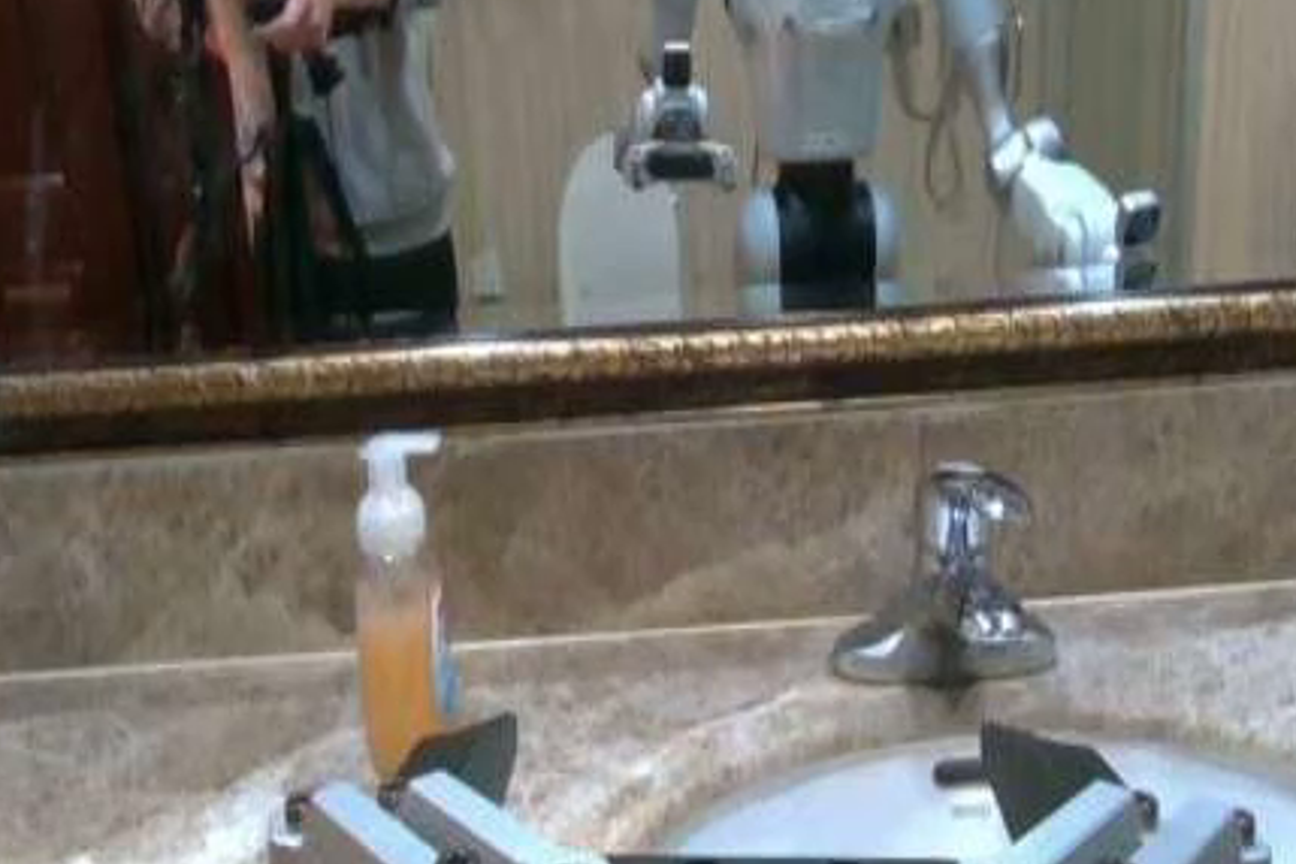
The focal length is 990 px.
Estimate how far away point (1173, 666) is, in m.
0.670
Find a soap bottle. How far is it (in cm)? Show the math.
Pixel: (409, 690)
Edge pixels: (358, 608), (439, 603)
Size in the image = sqrt((439 - 358)**2 + (608 - 603)**2) = 81 px
Real size ~ 4.5 cm
Depth = focal length * real size / size in the image = 990 * 4.5 / 81 = 55.0 cm
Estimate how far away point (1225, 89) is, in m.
2.175
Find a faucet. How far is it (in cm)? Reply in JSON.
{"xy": [953, 629], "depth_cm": 66.1}
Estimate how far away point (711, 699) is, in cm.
66.1
